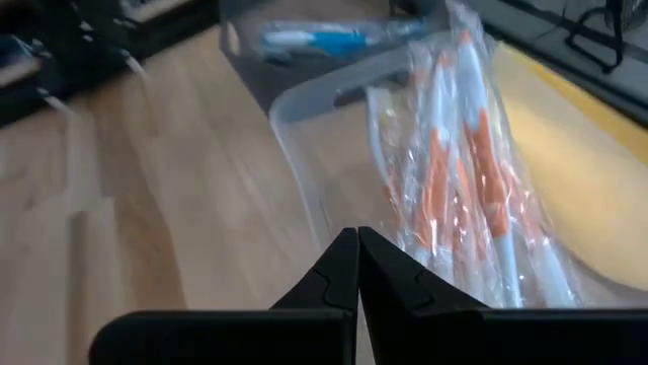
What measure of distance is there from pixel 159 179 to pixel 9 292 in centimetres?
14.1

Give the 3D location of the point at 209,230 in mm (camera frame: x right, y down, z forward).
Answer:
(-95, 38, 255)

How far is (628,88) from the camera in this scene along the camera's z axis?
0.23 meters

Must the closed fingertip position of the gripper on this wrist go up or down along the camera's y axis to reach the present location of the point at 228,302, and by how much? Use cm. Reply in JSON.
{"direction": "down", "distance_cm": 6.2}

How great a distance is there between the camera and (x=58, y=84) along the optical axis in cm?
40.7

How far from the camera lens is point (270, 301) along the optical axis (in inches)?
8.32

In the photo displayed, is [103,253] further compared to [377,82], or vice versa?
[103,253]

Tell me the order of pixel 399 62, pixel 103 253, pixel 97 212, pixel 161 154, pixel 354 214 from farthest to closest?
pixel 161 154 → pixel 97 212 → pixel 103 253 → pixel 354 214 → pixel 399 62

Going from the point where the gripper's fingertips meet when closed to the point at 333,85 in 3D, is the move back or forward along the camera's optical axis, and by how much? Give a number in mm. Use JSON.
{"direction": "forward", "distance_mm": 100}

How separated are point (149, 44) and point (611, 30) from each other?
5.942 ft

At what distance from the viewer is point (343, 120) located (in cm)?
29.5

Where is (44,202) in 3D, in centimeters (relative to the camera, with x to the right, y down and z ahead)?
(-28.1, 2.0, 31.6)

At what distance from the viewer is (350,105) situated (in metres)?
0.30

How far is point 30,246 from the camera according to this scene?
0.28 metres

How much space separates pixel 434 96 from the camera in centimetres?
18.0

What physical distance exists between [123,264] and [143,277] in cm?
2.6

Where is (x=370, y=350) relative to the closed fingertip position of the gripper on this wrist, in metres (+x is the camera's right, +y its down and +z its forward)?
(0.011, 0.076, 0.073)

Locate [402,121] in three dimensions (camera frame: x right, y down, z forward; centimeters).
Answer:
(4.1, -3.5, 18.6)

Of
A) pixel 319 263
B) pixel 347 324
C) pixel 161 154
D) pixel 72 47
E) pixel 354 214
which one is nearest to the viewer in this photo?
pixel 347 324

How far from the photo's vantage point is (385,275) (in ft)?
0.23

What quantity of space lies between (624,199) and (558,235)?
4.7cm

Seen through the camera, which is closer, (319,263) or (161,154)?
(319,263)

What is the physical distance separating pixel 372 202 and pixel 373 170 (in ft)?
0.09

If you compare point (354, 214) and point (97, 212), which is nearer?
point (354, 214)

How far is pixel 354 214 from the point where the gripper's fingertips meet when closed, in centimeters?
12.7

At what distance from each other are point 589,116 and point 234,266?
272 mm

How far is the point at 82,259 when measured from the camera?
0.868 ft
